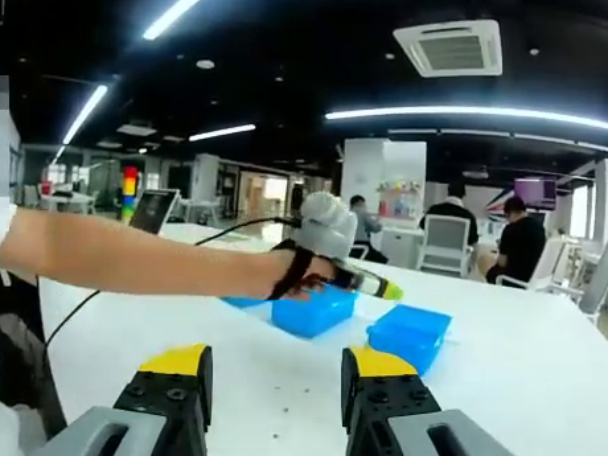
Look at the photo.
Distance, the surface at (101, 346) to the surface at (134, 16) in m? 3.1 meters
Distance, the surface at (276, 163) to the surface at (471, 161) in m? 3.7 meters
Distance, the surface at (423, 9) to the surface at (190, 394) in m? 2.7 meters
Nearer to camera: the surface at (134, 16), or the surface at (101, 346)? The surface at (101, 346)
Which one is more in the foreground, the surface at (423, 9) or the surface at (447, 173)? The surface at (423, 9)
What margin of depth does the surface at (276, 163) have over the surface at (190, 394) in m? 4.6 meters
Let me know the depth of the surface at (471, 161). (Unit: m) 4.6 meters
